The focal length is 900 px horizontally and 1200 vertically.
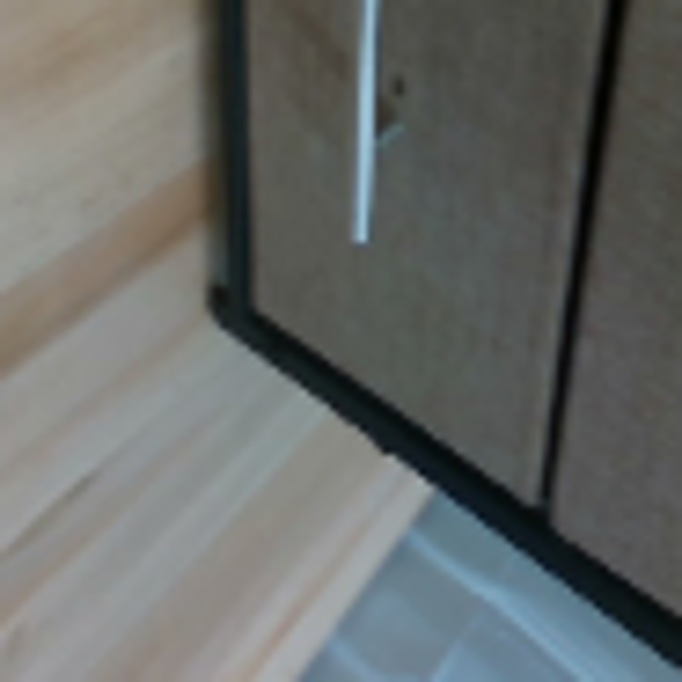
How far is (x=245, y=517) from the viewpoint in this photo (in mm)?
672

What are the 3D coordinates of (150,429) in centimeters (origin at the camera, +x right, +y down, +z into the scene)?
(-11.7, 4.0, 56.0)

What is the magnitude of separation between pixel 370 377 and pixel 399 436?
30 mm

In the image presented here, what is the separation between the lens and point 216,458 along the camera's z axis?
2.044 ft

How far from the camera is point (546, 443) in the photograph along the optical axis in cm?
44.2

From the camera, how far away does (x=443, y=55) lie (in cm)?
41.3

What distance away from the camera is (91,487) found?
1.742ft

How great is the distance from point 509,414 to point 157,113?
22.4 centimetres

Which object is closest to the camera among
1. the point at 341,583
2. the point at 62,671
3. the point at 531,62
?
the point at 531,62

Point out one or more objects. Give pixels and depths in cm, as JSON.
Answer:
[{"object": "silver handle", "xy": [370, 62], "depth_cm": 43.7}]

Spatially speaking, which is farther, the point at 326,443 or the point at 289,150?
the point at 326,443

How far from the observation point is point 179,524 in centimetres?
61.0

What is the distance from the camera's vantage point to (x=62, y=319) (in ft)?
1.574

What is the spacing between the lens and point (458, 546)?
0.933 meters

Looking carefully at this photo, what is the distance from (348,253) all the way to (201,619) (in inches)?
10.83

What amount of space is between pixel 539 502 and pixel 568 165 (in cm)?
13.5

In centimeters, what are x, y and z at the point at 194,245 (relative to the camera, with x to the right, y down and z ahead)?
(-8.8, -4.3, 54.7)

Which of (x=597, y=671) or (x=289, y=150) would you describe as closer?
(x=289, y=150)
